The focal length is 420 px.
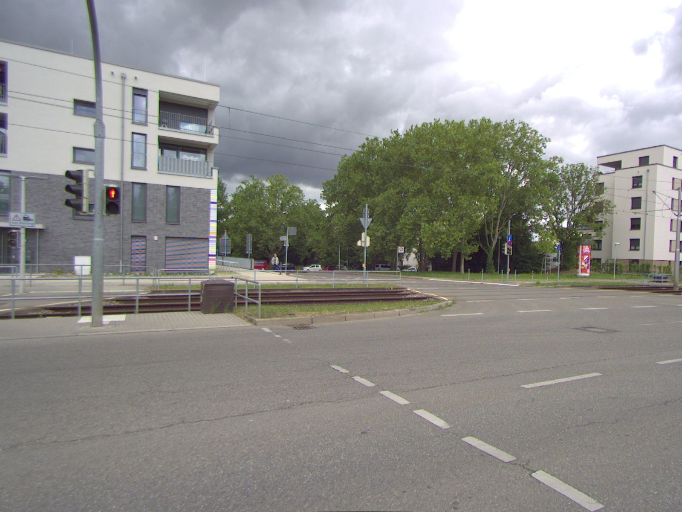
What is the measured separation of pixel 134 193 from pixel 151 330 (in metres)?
23.5

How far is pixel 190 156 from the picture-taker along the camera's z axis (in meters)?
30.3

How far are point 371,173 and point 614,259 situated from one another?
35.3 meters

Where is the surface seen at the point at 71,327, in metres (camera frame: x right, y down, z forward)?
(-5.14, 1.33, 8.36)

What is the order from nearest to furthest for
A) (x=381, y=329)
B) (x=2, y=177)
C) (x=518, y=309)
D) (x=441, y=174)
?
(x=381, y=329) → (x=518, y=309) → (x=2, y=177) → (x=441, y=174)

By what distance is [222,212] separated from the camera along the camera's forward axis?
79972mm

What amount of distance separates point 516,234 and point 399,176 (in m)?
21.6

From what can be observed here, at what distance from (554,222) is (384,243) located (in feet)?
78.0

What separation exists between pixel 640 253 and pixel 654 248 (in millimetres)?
2040

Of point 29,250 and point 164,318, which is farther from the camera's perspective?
point 29,250

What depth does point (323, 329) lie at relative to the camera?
29.5ft

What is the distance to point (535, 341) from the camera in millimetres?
7536

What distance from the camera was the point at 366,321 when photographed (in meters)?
9.84

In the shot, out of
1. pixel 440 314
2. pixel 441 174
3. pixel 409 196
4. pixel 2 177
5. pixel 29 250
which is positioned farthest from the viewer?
pixel 409 196

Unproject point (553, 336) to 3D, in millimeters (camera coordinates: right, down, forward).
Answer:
(4300, 1556, 8237)

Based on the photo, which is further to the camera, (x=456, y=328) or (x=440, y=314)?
(x=440, y=314)

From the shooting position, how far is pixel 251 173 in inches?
3169

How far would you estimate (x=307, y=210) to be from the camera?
78.4m

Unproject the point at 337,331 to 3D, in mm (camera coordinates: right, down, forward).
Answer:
(-68, 1459, 8474)

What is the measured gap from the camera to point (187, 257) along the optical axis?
30.4 meters

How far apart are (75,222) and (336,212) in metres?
34.7

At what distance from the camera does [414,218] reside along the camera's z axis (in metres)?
43.5

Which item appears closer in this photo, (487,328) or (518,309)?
(487,328)
